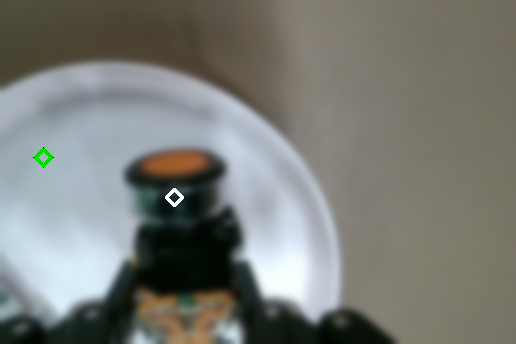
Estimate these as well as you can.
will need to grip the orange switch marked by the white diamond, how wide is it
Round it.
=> 3 centimeters
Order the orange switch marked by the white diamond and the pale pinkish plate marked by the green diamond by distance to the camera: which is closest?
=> The orange switch
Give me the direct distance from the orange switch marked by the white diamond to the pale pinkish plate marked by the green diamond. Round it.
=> 8 centimeters
